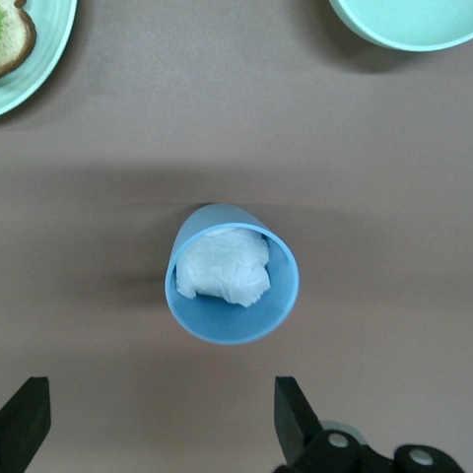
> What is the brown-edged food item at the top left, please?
A slice of bread
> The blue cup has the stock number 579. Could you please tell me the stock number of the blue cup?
The stock number of the blue cup is 579.
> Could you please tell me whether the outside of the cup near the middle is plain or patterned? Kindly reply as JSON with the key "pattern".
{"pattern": "plain"}
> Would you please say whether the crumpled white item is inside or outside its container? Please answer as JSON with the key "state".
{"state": "inside"}
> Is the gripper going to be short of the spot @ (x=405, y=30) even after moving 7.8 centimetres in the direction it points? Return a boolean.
True
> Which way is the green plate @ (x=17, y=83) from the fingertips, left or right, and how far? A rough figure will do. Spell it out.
Left eleven centimetres.
